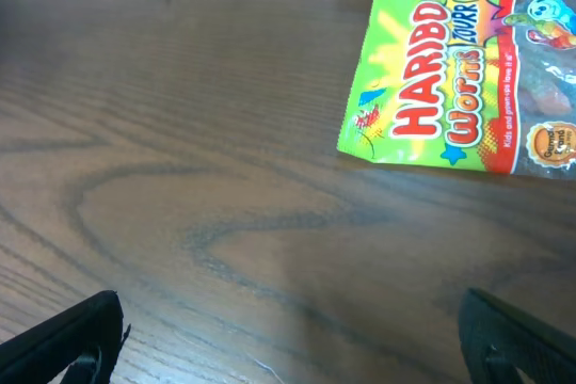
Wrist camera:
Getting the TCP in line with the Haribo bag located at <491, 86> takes 11 centimeters to the right and 5 centimeters up.
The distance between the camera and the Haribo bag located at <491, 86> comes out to 19 centimeters.
